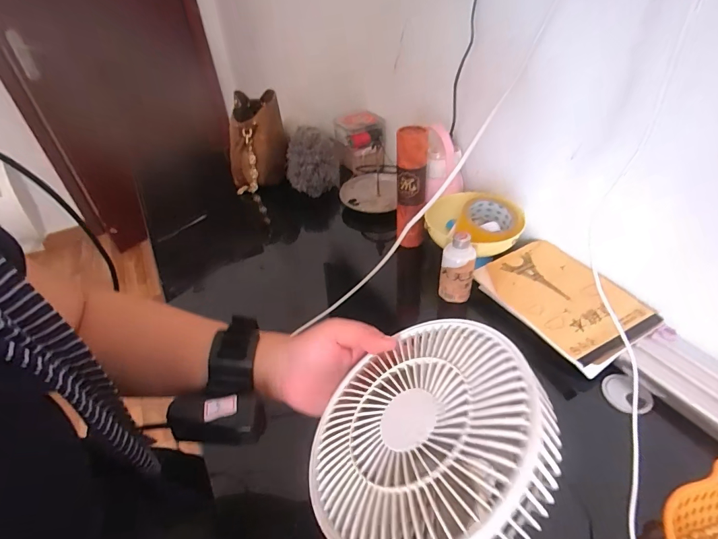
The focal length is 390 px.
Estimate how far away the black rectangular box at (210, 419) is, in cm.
29.3
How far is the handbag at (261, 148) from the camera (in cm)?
107.3
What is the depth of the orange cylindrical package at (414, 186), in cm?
73.1
